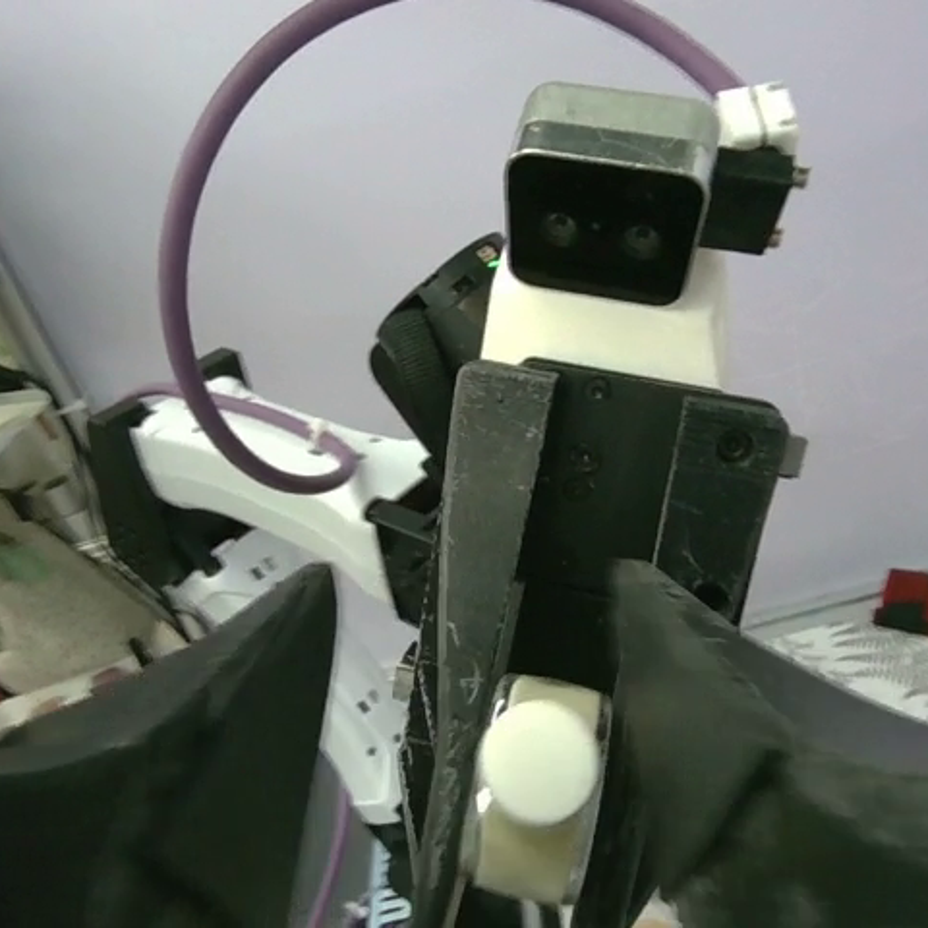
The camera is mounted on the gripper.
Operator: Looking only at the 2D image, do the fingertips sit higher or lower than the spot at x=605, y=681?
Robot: The fingertips are higher in the 2D image.
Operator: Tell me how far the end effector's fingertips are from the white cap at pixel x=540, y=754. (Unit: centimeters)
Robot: Measured from the fingertips, the white cap at pixel x=540, y=754 is 4.6 cm away.
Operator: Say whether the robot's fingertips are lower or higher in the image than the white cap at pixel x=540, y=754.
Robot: The robot's fingertips are higher in the image.
